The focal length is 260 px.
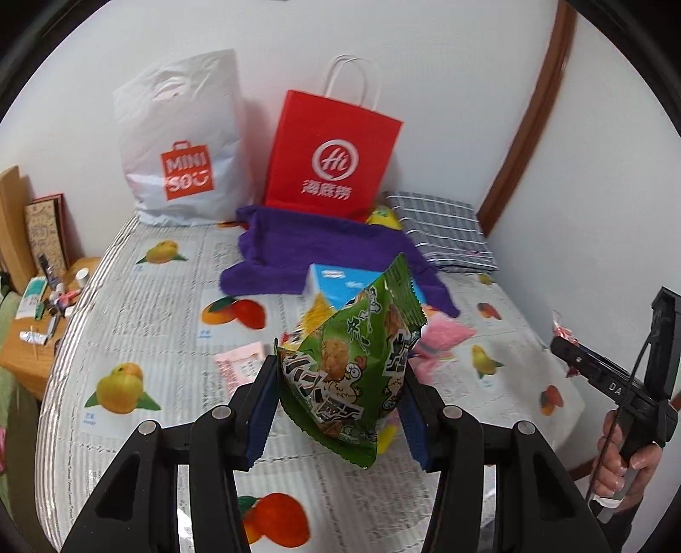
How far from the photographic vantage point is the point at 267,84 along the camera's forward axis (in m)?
0.39

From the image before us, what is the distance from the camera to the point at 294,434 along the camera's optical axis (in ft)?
0.71

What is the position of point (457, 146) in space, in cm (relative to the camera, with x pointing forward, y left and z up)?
(58.6, -33.9, 41.7)

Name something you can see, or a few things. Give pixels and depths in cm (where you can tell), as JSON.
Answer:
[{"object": "red paper bag", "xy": [332, 157], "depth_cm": 44.5}, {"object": "wooden side table", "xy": [25, 358]}, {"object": "white plastic bag", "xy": [178, 144], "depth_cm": 31.2}, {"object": "green snack packet", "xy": [353, 365], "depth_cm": 9.5}]

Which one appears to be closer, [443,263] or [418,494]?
[418,494]

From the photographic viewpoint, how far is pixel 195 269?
0.35 metres

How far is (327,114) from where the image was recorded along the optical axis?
38.1cm

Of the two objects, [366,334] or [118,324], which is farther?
[118,324]

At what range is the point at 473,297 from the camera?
1.712 feet

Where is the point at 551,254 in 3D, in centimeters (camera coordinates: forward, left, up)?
(55.8, -62.3, 12.0)

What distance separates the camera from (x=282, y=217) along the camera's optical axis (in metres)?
0.49

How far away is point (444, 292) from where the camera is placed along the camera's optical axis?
430 millimetres

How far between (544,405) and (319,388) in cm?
46.8

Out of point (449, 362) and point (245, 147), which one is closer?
point (449, 362)

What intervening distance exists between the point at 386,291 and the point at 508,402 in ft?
1.21

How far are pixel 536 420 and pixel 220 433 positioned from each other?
0.46 meters

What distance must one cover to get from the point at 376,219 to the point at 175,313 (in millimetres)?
459

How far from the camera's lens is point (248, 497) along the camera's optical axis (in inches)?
6.32
